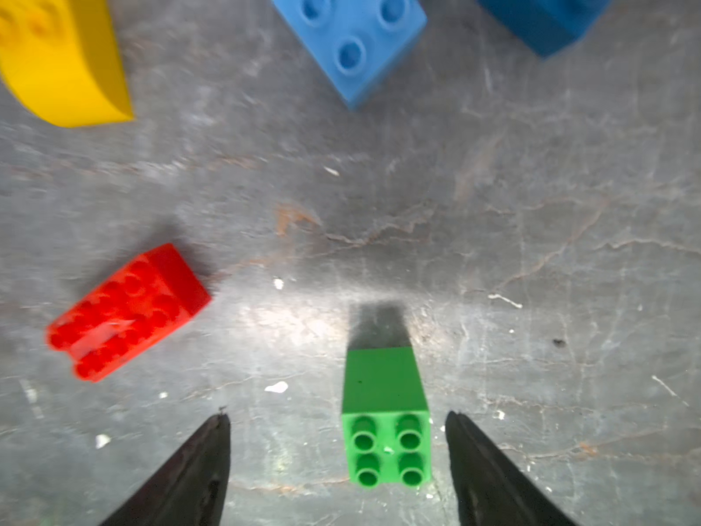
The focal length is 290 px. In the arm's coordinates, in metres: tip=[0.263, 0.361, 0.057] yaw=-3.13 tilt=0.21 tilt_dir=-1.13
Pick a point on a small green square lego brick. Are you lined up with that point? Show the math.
Small green square lego brick: at (384, 402)
Where the gripper would land: (346, 384)
Offset right in the image ≈ 0.015 m
Offset up in the image ≈ -0.001 m
Image right, in the arm's axes = (cos(yaw), sin(yaw)) = (cos(-3.13), sin(-3.13)) = (-1.000, -0.012)
Image up, in the arm's axes = (-sin(yaw), cos(yaw)) = (0.012, -1.000)
Move = offset right * image right + offset up * image up = 0.015 * (-1.000, -0.012) + (-0.001) * (0.012, -1.000) = (-0.015, 0.001) m
Target = tip + move = (0.263, 0.361) + (-0.015, 0.001) = (0.248, 0.362) m
Distance to move = sqrt((-0.015)^2 + 0.001^2) = 0.015 m
Lined up (within 0.02 m)? 0.015 < 0.02, so yes
